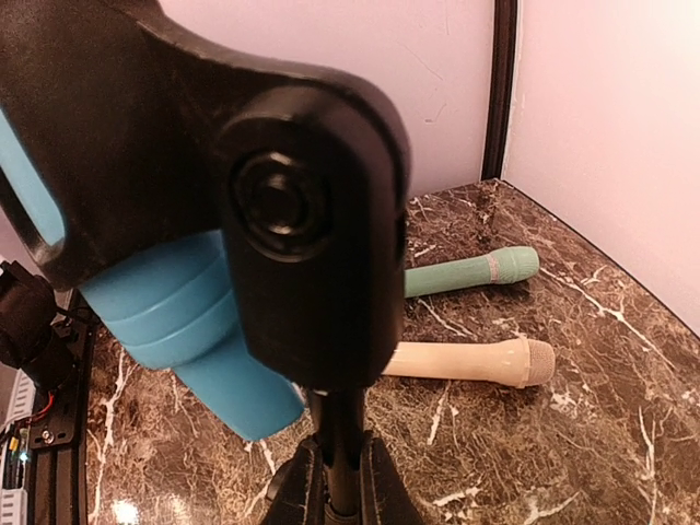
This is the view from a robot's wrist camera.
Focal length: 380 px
closer to camera (the point at (x=598, y=209) vs the point at (x=72, y=341)): point at (x=72, y=341)
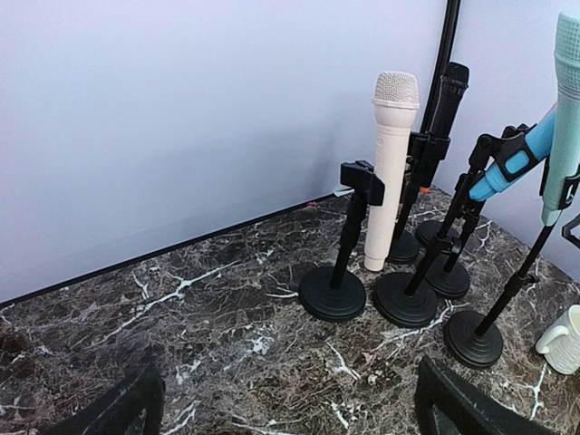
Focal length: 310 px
closer to camera (the point at (x=120, y=128) vs the point at (x=424, y=44)): point at (x=120, y=128)
